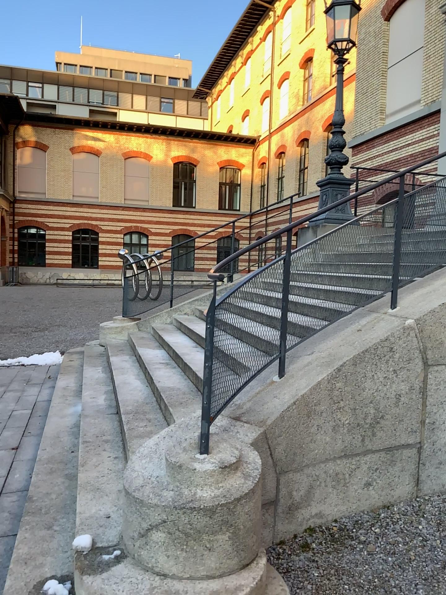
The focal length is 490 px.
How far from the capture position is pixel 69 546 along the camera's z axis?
238 centimetres

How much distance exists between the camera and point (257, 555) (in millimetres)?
2334

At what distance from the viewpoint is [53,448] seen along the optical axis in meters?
4.00

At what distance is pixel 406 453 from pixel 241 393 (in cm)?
130

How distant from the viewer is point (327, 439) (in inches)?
123

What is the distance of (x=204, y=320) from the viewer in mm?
2670

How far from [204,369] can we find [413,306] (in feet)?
6.15

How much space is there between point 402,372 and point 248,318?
1178 mm

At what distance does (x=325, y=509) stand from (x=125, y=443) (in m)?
1.45

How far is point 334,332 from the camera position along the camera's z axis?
3.57 m

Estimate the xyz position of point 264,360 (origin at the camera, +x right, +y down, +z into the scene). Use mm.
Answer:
(274, 443, 3150)

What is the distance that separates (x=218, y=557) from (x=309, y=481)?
1.06 meters

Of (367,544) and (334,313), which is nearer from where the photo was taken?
(367,544)

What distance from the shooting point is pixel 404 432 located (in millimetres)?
3420

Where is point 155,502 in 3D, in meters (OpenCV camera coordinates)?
(-0.30, 0.95, 2.22)

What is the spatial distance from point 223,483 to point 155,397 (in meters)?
1.98

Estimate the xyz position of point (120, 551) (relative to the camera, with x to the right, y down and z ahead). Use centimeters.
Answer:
(-48, 123, 233)

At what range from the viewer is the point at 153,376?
15.3 ft

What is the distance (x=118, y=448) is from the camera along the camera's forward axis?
3.53m
